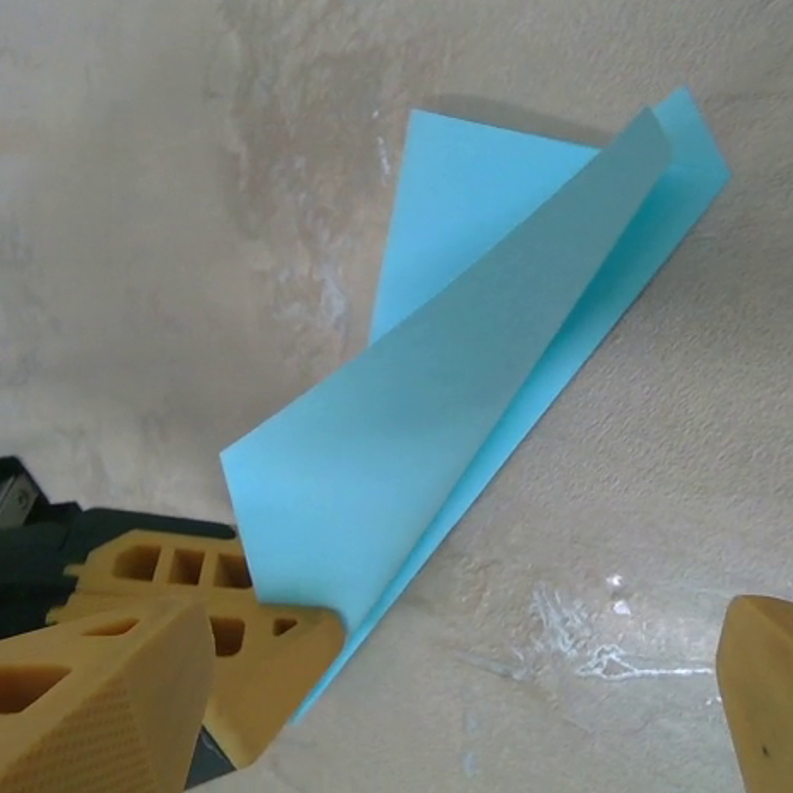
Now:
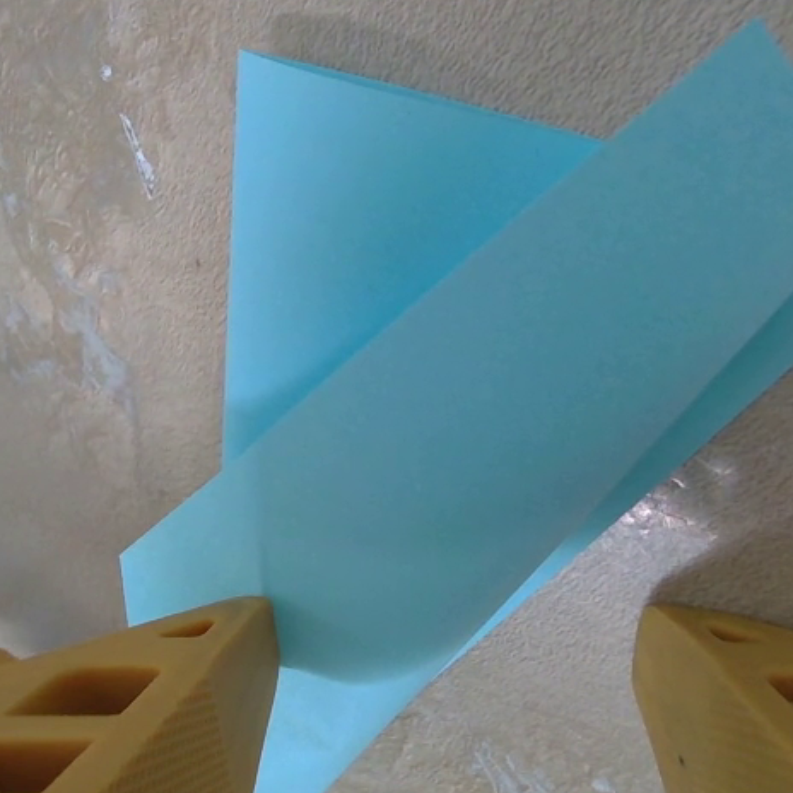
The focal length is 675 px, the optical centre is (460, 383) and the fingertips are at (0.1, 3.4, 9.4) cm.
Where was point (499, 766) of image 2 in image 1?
[550, 602]
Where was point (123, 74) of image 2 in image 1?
[385, 113]
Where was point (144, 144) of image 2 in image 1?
[388, 153]
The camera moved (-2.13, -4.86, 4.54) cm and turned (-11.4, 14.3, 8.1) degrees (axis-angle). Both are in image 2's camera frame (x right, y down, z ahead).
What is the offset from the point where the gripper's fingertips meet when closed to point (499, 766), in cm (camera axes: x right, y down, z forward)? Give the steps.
Same point in image 1: (550, 602)
Lens distortion: small
With the camera's turn undone = (550, 602) rotated by (11.4, -14.3, -8.1) degrees = (400, 457)
Disparity in y = 457 − 766 = -309 px
Pixels from centre = 457 − 383 = 74 px
Depth = (focal length × move down − pixels from centre × move ahead) ÷ disparity = (675 × (-4.86) − 74 × 4.54) ÷ (-309) = (-3280.5 − 335.96) ÷ (-309) = -3616.46 ÷ (-309) = 11.7 cm
Right of the camera = (x − centre x) × depth ÷ focal length = (499 − 460) × 11.7 ÷ 675 = 0.7 cm
Down from the camera = (y − centre y) × depth ÷ focal length = (766 − 383) × 11.7 ÷ 675 = 6.6 cm
From the fingertips = (right, down, depth) − fingertips = (0.7, 6.6, 11.7) − (0.1, 3.4, 9.4) = (0.6, 3.2, 2.3) cm
Between the fingers? no
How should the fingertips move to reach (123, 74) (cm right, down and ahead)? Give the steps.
Same point in image 1: (385, 113)
Lens distortion: small
With the camera's turn undone = (385, 113) rotated by (11.4, -14.3, -8.1) degrees = (130, -58)
Disparity in y = -58 − 74 = -132 px
Pixels from centre = -58 − 383 = -441 px
Depth = (focal length × move down − pixels from centre × move ahead) ÷ disparity = (675 × (-4.86) − (-441) × 4.54) ÷ (-132) = (-3280.5 − (-2002.14)) ÷ (-132) = -1278.36 ÷ (-132) = 9.7 cm
Right of the camera = (x − centre x) × depth ÷ focal length = (123 − 460) × 9.7 ÷ 675 = -4.8 cm
Down from the camera = (y − centre y) × depth ÷ focal length = (74 − 383) × 9.7 ÷ 675 = -4.4 cm
From the fingertips = (right, down, depth) − fingertips = (-4.8, -4.4, 9.7) − (0.1, 3.4, 9.4) = (-4.9, -7.8, 0.3) cm
Between the fingers? no
